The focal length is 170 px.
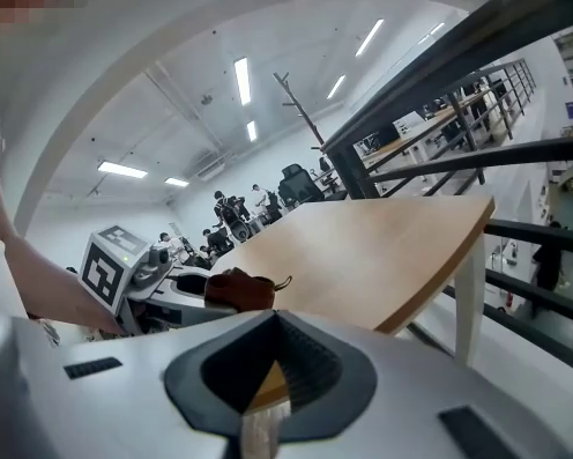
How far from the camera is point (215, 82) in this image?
2.502m

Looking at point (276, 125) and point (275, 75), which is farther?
point (276, 125)

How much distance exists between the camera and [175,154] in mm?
3767

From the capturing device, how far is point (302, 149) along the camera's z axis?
5034 mm

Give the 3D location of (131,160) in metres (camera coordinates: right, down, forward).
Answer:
(-3.314, -1.504, 2.760)

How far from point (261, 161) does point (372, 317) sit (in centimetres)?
531.7

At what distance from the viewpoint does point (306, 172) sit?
2471 millimetres

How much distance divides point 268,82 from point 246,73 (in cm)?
134.9

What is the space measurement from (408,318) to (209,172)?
5.706m

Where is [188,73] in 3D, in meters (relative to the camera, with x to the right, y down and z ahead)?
(-1.522, -2.529, 1.963)

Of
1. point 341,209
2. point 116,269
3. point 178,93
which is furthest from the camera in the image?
point 178,93

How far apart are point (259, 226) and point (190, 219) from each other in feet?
8.295

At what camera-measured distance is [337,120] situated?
4.921 metres

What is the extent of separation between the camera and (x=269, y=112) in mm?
4329

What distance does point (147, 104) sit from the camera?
1.922 m

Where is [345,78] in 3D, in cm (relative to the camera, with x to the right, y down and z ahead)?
(173.1, -418.6, 382.2)

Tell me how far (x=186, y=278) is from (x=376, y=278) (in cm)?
27.1

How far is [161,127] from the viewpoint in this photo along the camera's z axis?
2.646 m

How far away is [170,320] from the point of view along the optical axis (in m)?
0.155

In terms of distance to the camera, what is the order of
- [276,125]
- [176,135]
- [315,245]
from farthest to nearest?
1. [276,125]
2. [176,135]
3. [315,245]

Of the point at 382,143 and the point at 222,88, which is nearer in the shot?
the point at 382,143

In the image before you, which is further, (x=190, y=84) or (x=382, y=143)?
(x=190, y=84)

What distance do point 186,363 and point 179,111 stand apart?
3971 mm
